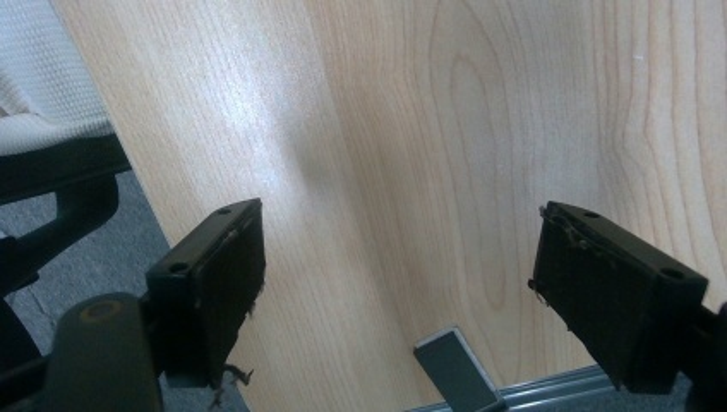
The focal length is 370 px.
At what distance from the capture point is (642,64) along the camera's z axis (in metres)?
0.132

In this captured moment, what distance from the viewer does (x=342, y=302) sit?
158 millimetres

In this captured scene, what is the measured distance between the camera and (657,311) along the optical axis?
6.2 centimetres

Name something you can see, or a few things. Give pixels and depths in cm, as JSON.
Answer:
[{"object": "white chair seat", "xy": [42, 78], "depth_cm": 18.5}]

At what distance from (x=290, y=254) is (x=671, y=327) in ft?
0.393

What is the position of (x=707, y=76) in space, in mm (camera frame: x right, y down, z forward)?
(124, -46, 133)

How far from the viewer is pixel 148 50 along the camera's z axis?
0.127 metres

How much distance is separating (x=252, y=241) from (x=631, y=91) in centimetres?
14.1

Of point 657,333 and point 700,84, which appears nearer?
point 657,333

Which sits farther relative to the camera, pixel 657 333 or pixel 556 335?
pixel 556 335

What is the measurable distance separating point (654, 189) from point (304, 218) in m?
0.138

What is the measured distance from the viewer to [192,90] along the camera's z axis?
131 millimetres

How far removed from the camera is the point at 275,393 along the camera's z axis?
172mm

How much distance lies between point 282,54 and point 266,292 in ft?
0.307

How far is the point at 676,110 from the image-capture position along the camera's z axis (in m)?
0.137

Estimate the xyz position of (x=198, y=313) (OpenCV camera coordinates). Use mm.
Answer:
(-30, 19, 67)

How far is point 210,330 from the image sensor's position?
0.232 feet

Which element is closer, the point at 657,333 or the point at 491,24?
the point at 657,333
